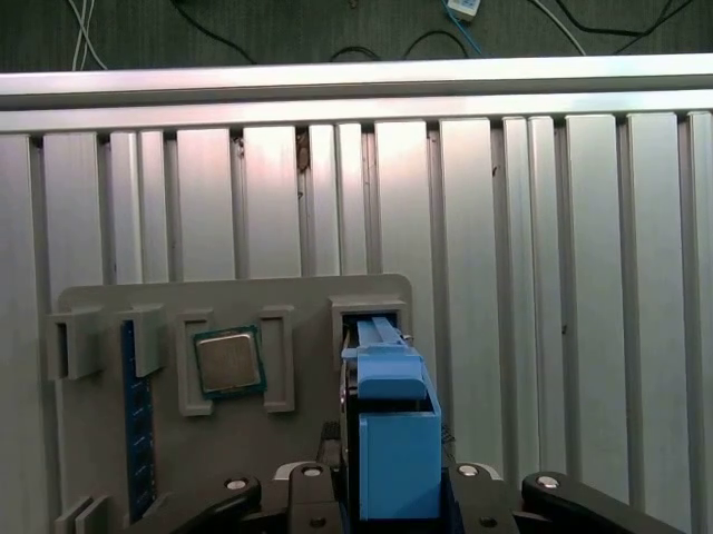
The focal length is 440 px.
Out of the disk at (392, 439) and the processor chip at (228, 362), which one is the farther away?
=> the processor chip
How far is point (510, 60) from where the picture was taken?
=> 27 centimeters
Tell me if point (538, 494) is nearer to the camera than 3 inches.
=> no
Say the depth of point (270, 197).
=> 27 centimeters
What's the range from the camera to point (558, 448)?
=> 28 centimeters
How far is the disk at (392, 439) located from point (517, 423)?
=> 20 centimeters
